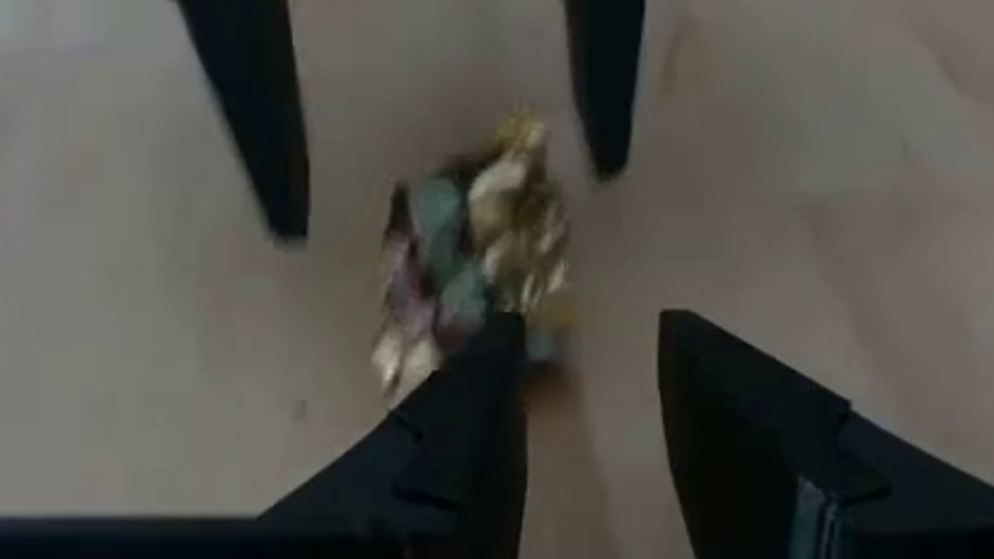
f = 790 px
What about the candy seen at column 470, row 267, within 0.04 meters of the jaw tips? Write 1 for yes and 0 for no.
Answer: 1
